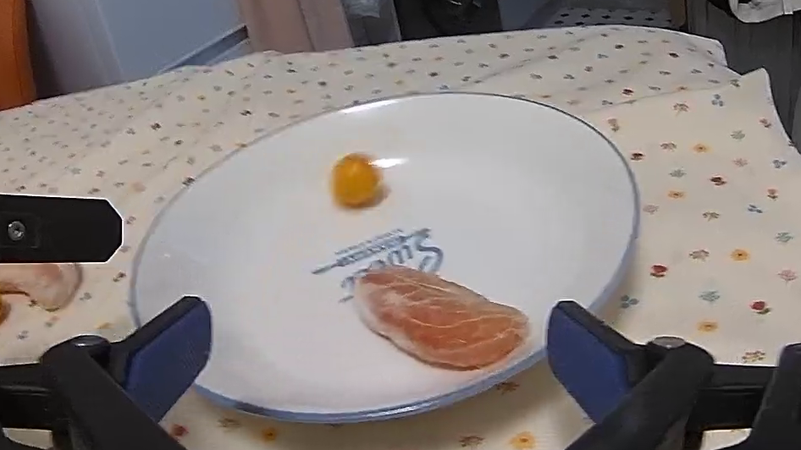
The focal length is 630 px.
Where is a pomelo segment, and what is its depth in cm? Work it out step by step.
Pixel: (444, 318)
Endpoints: (419, 361), (453, 282)
Size in pixels = sqrt((453 - 419)^2 + (361 - 282)^2) = 86 px
Actual size: about 3.0 cm
Distance = focal length * actual size / size in pixels = 630 * 3.0 / 86 = 22.0 cm
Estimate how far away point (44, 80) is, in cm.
121.7
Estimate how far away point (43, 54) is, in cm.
117.3
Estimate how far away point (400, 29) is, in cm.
173.7
